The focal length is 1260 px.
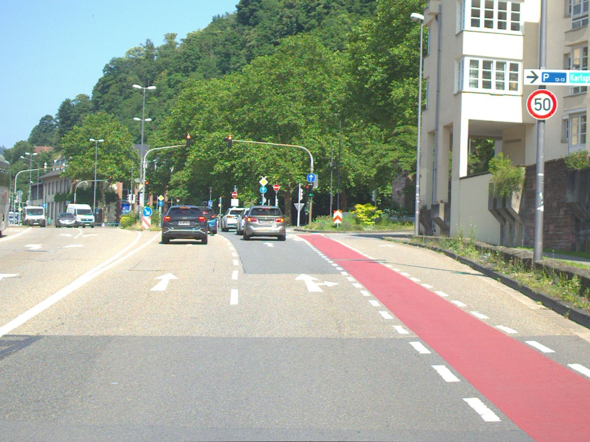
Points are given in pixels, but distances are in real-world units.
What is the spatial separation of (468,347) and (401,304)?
5564 mm

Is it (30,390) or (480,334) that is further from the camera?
(480,334)

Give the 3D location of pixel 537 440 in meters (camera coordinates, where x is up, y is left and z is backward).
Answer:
(-1.40, -1.56, -8.14)

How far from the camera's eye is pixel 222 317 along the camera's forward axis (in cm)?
1660

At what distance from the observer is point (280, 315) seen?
17.1 metres

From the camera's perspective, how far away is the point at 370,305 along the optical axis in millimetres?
18777

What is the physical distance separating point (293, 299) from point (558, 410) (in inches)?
418

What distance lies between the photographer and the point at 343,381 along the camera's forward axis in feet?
35.6

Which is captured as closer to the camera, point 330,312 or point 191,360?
point 191,360

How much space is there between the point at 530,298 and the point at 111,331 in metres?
8.01

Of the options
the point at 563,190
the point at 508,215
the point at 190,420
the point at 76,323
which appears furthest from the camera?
the point at 508,215

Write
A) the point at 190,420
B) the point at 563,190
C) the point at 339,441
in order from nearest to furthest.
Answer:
1. the point at 339,441
2. the point at 190,420
3. the point at 563,190

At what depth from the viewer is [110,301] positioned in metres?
18.8

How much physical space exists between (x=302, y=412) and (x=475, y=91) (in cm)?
4728

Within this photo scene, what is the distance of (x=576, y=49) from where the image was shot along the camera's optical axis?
178 feet

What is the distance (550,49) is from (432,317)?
4170 cm

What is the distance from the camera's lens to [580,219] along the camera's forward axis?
40.2 m

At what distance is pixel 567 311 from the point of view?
1796cm

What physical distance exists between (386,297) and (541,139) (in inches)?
1503

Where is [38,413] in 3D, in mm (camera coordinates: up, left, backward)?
(-1382, 1846, -9097)

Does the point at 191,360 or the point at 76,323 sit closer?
the point at 191,360

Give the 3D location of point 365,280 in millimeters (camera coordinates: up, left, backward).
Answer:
(-1152, -1380, -24685)

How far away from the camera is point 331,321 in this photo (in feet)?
53.4
